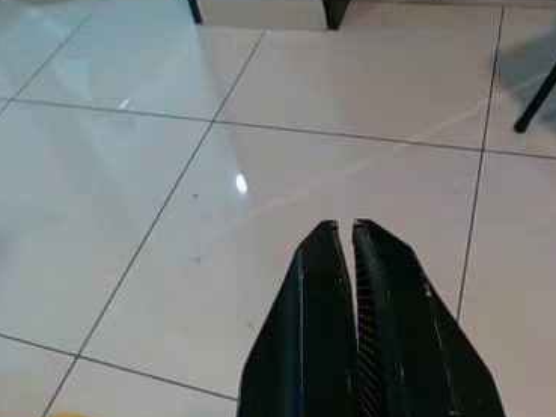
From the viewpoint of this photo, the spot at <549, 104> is 104.1 centimeters away.
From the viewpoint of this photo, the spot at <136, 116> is 122.4 centimeters away.
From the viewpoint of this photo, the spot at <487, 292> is 85.6 centimeters away.
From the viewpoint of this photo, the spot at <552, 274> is 85.5 centimeters away.
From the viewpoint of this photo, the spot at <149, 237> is 102.9 centimeters away.
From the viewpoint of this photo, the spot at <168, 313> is 93.6 centimeters away.
